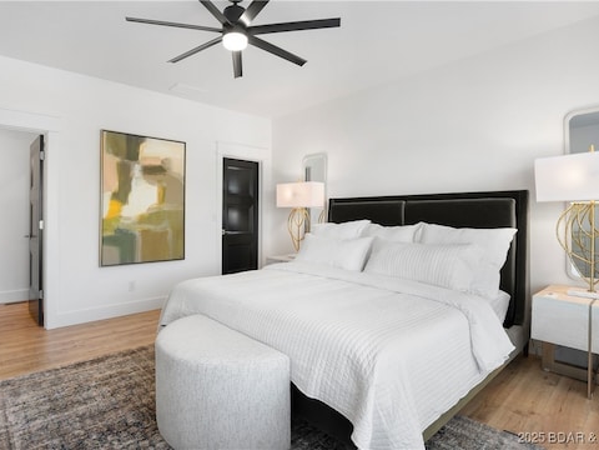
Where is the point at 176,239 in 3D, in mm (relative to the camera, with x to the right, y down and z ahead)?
(-1576, 183, 4378)

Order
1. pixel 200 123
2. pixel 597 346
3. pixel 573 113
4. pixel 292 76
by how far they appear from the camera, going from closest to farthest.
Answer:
1. pixel 597 346
2. pixel 573 113
3. pixel 292 76
4. pixel 200 123

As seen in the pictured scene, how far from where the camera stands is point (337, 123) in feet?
15.1

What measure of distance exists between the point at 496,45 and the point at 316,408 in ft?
11.0

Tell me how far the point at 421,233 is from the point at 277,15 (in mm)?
2153

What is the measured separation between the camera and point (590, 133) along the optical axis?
9.55 feet

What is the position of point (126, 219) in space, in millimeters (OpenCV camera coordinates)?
(-1996, -65, 3904)

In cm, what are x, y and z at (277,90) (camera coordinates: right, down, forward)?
(-28, -162, 427)

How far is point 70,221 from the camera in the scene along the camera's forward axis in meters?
3.53

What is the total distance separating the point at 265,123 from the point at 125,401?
4.29 m

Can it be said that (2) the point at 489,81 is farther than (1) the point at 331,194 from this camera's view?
No

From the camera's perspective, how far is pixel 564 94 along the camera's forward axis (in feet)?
9.84

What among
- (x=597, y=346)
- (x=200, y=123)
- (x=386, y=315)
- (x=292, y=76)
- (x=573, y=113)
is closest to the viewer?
(x=386, y=315)

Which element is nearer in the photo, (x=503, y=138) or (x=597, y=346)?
(x=597, y=346)

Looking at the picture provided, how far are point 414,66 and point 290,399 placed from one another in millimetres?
3331

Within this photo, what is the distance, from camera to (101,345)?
3036 millimetres

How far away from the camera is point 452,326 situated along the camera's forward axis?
1.94 m

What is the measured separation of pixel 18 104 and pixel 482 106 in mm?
4387

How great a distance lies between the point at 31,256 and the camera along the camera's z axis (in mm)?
4242

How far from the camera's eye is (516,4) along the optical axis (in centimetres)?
266

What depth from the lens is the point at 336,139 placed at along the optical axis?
462 cm

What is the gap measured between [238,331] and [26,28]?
293 centimetres

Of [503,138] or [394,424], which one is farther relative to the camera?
[503,138]
